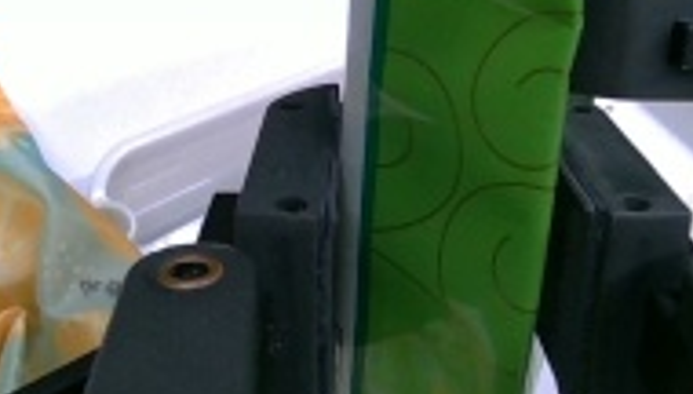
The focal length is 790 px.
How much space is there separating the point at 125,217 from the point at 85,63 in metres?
0.11

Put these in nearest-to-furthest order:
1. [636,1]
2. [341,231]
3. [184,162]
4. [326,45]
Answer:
[341,231]
[636,1]
[184,162]
[326,45]

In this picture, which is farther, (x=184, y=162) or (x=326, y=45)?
(x=326, y=45)

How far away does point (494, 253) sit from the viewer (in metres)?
0.08

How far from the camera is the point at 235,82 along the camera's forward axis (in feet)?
1.12

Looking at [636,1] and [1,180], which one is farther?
[1,180]

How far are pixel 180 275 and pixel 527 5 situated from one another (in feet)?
0.14

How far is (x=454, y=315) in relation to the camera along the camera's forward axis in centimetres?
8.6

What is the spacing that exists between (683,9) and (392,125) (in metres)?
0.09

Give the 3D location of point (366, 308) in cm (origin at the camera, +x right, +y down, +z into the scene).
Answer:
(0.2, 1.2, 8.9)

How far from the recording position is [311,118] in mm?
103

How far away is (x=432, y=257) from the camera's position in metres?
0.09

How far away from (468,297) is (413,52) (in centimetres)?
2.7

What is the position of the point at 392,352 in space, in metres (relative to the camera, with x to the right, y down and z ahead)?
(0.005, 0.017, 0.089)

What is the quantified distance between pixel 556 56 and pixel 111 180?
0.631 feet

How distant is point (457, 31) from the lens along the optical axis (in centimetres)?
7.6

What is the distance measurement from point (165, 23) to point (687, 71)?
0.26 meters

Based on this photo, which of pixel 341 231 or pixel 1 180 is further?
pixel 1 180

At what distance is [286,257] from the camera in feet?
0.27

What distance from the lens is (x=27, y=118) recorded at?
0.955 feet

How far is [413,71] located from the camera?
0.08m

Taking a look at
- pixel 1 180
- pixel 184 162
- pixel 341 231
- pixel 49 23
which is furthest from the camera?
pixel 49 23

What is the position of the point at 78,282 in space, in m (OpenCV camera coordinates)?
(-0.063, 0.020, 0.189)
